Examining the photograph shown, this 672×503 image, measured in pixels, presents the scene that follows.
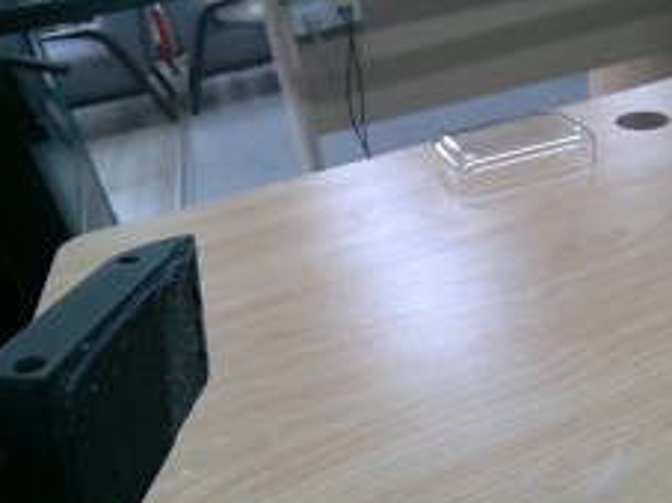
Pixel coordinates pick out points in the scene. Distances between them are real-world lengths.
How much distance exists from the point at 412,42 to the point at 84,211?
3.059 feet

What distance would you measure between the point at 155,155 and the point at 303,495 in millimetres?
2580

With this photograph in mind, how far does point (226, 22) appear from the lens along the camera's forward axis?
10.088ft

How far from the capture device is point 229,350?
0.419 metres

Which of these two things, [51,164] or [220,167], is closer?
[51,164]

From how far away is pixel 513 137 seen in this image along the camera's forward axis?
57.7 centimetres

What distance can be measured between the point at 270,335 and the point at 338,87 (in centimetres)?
122.4

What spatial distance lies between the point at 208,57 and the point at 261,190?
8.882 ft

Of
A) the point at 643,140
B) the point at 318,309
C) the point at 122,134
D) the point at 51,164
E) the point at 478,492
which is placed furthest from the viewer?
the point at 122,134

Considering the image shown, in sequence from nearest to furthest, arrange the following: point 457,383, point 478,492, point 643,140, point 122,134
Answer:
point 478,492
point 457,383
point 643,140
point 122,134

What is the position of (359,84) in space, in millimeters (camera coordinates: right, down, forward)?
(60, -402, 1551)

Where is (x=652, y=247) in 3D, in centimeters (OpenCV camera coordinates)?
(21.0, -0.3, 40.6)

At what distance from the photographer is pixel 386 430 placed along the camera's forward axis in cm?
32.7

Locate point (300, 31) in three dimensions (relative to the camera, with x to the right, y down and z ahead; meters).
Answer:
(-0.077, -0.505, 1.494)

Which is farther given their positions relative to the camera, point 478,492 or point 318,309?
point 318,309

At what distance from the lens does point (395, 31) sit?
4.915ft

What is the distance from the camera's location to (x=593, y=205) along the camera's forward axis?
1.542ft

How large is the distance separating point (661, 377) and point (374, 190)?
0.321 m

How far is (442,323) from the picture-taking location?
391 millimetres

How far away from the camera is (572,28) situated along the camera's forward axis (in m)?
1.504

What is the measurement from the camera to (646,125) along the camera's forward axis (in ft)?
1.860

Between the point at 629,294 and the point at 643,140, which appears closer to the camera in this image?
the point at 629,294

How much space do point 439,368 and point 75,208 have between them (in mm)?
1459
